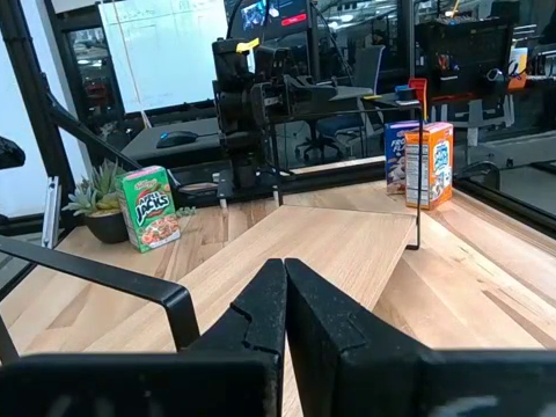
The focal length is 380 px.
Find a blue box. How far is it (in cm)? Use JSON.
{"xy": [395, 129], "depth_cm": 64.0}
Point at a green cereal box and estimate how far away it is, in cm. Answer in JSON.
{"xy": [147, 206], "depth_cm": 59.3}
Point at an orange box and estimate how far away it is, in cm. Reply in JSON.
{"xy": [438, 131], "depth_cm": 56.1}
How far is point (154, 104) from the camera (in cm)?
334.6
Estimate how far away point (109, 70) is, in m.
3.360
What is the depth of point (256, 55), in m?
0.604
